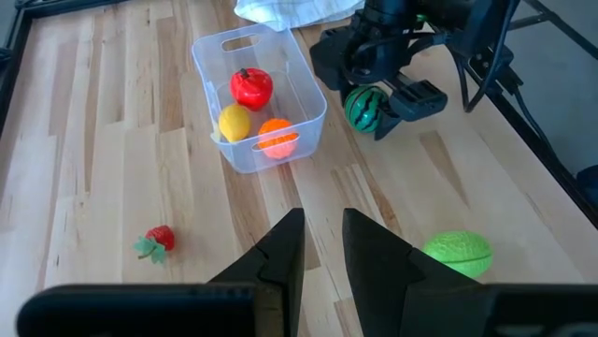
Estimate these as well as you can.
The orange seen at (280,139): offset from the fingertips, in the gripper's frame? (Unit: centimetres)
3.5 cm left, 3.0 cm down, 24.6 cm forward
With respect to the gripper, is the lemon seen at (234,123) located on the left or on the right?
left
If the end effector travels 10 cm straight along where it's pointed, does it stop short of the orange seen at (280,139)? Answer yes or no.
yes
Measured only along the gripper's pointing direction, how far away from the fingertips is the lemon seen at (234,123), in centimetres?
28.9 cm
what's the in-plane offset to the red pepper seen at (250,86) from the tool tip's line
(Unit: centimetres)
8.0 cm left, 2.4 cm up
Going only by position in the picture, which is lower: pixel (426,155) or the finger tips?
the finger tips
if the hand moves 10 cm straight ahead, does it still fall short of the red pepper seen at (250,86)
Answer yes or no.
yes
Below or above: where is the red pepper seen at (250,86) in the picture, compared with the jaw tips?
above
